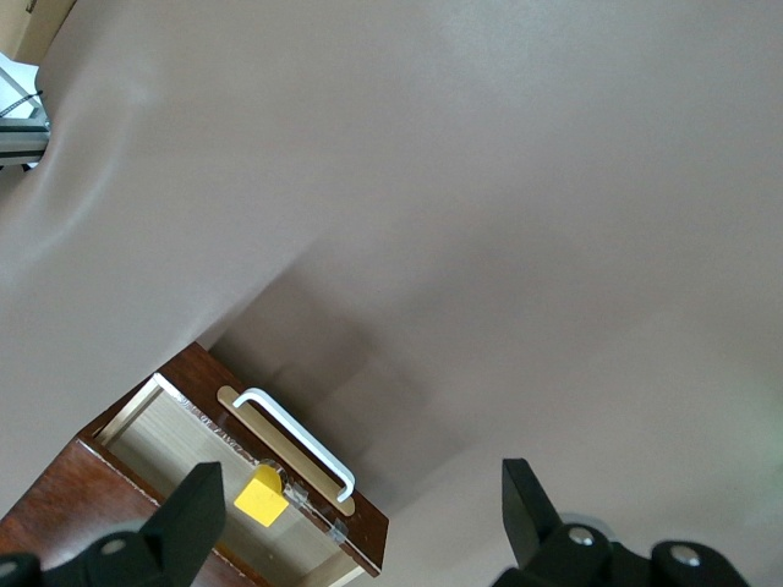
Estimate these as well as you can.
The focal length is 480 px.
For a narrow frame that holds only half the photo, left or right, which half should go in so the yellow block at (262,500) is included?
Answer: Left.
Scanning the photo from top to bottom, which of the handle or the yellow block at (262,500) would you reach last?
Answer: The yellow block.
